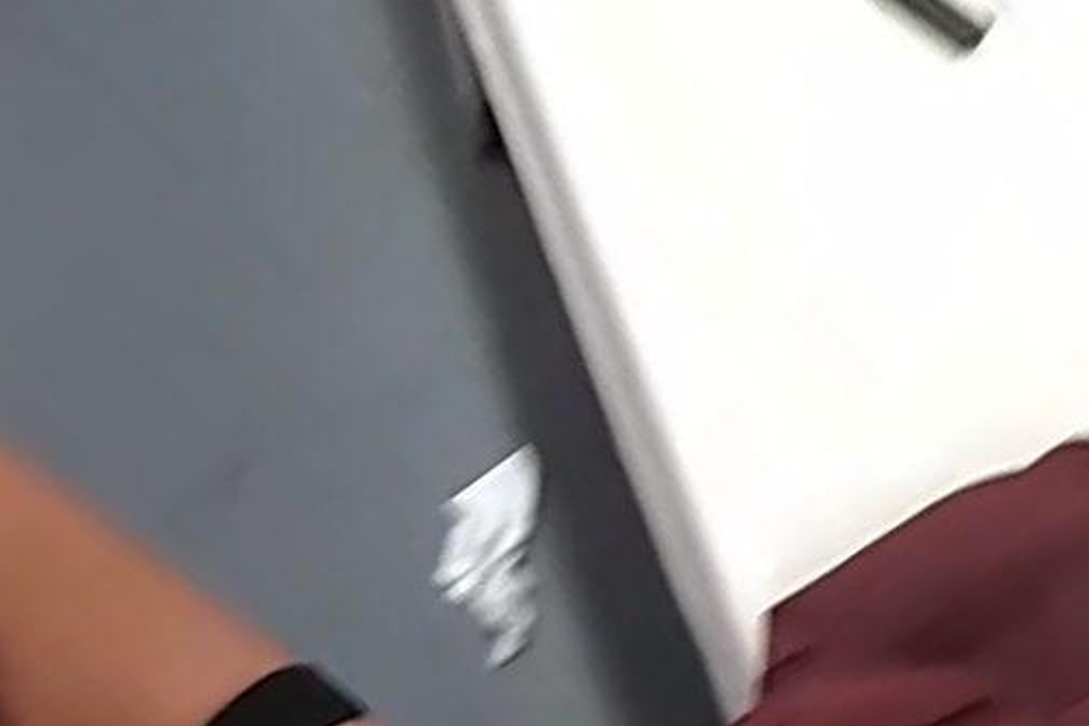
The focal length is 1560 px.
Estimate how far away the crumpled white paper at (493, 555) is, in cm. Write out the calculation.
Edges: (510, 453), (500, 668)
Actual size ≈ 16.9 cm
Size in the image = sqrt((510 - 500)^2 + (668 - 453)^2) = 215 px
Depth = focal length * actual size / size in the image = 1560 * 16.9 / 215 = 122.6 cm
